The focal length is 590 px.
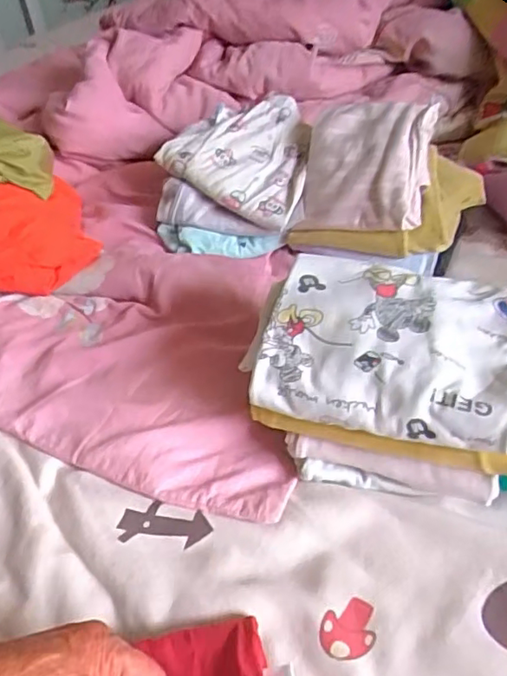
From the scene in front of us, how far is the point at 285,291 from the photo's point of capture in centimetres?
45.7

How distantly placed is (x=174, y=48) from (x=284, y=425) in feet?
2.00

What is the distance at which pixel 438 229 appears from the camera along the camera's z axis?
1.997ft

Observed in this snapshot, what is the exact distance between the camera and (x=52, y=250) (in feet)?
1.97

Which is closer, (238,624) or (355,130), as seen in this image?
(238,624)

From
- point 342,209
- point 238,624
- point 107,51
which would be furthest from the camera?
point 107,51

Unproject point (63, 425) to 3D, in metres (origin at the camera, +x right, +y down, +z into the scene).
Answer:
(-0.164, 0.076, 0.507)

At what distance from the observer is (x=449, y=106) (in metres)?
0.92

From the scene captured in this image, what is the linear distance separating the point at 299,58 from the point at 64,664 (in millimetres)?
798

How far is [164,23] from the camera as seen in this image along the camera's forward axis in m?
0.85

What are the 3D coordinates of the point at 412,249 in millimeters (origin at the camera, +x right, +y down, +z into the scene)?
(168, -94, 623)

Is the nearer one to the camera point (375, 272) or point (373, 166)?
point (375, 272)

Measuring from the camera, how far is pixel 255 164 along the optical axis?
0.68 m

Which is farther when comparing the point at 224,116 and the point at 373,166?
the point at 224,116

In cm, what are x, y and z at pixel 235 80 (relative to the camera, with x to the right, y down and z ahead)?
(-2.6, -37.2, 84.6)

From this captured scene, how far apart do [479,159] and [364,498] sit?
54.4 centimetres

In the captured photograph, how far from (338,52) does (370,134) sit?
13.39 inches

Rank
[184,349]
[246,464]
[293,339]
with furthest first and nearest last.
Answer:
1. [184,349]
2. [246,464]
3. [293,339]

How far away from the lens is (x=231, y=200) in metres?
0.65

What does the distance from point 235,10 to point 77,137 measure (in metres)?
0.30

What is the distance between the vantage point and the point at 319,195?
0.64 m

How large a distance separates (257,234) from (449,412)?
0.35m

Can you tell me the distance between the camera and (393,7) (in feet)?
3.16
